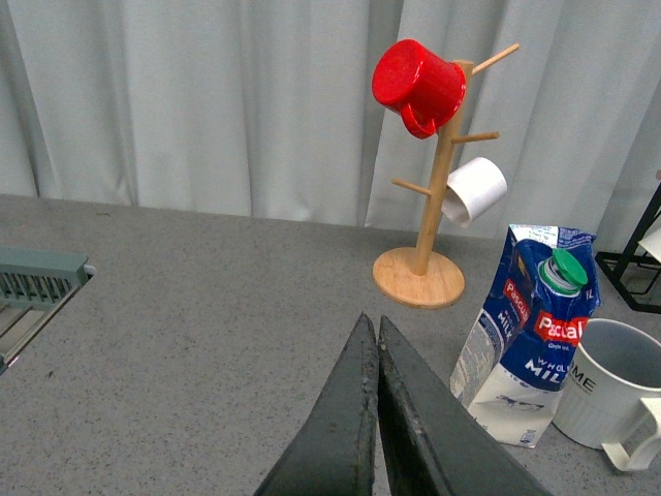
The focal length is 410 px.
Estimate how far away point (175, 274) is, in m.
0.571
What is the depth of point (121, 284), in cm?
54.5
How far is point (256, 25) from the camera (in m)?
0.573
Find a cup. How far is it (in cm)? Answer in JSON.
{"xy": [611, 393], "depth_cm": 34.5}
